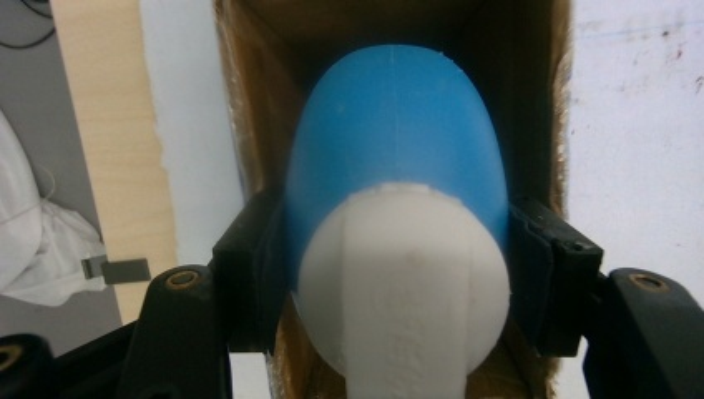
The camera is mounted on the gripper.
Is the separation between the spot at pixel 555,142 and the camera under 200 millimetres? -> yes
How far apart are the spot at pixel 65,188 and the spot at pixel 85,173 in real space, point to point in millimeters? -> around 80 millimetres
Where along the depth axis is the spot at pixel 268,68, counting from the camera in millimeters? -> around 134 millimetres
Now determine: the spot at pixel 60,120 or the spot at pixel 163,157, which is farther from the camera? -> the spot at pixel 60,120
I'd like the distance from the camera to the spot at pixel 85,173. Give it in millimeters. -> around 987 millimetres
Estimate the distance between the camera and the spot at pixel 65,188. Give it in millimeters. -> around 1002 millimetres
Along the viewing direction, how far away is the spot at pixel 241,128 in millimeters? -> around 112 millimetres
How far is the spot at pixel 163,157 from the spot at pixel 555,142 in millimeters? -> around 289 millimetres
